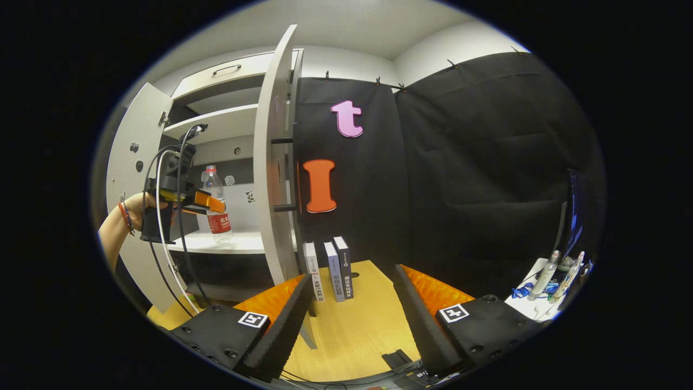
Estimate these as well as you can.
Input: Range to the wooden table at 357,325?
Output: 17.4 inches
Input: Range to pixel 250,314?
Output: 2.5 inches
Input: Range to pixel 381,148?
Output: 35.8 inches
